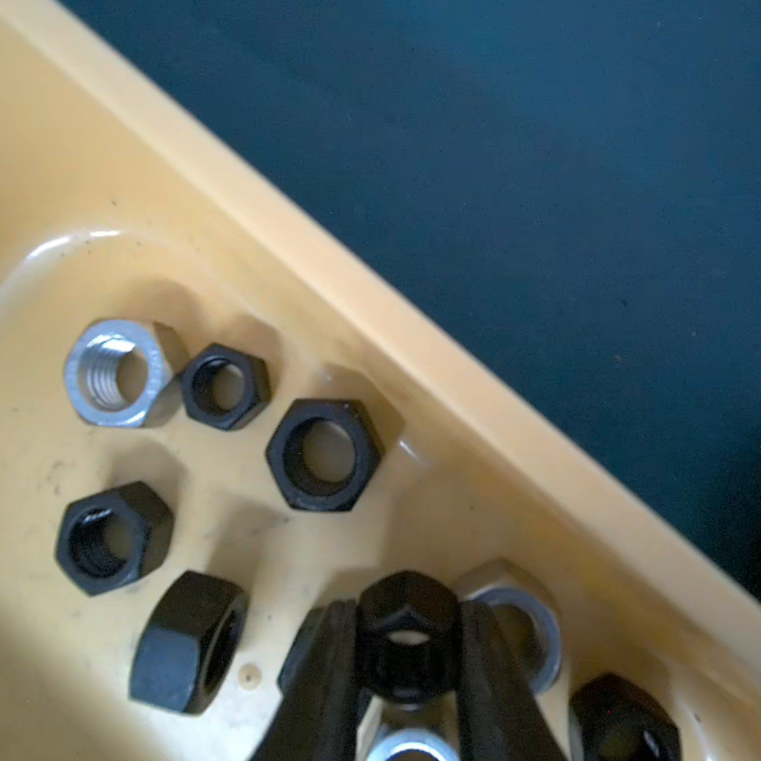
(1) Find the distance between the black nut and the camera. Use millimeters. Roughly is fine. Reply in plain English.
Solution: Looks like 84 millimeters.
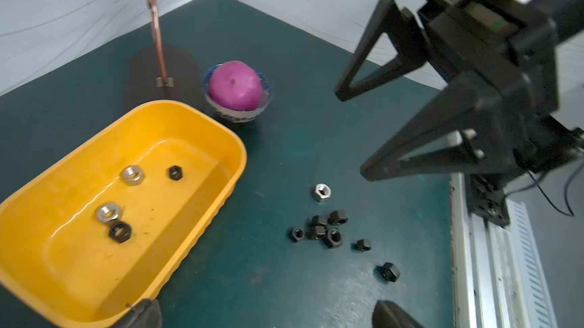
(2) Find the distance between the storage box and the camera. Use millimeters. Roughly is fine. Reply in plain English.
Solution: Looks like 250 millimeters.
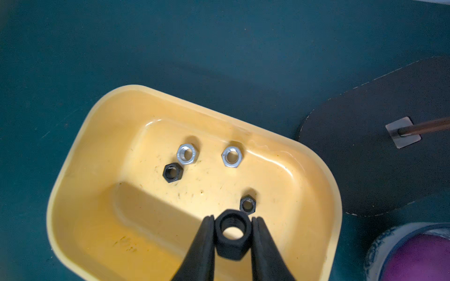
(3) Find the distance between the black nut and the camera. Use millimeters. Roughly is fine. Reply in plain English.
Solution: Looks like 78 millimeters.
